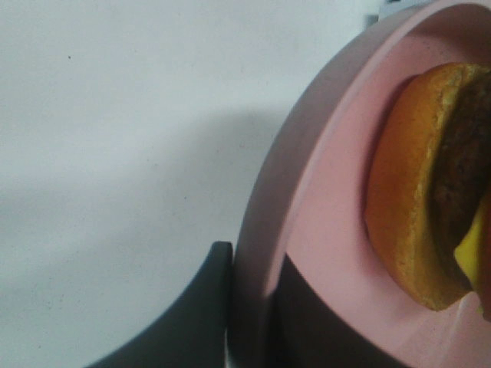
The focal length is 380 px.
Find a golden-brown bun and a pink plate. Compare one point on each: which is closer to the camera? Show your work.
Golden-brown bun: pixel (396, 211), depth ≈ 14.5 cm
Pink plate: pixel (341, 103), depth ≈ 8.9 cm
Depths: 8.9 < 14.5
Closer: pink plate
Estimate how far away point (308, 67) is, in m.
0.339
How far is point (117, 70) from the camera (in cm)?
23.5
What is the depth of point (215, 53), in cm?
27.6
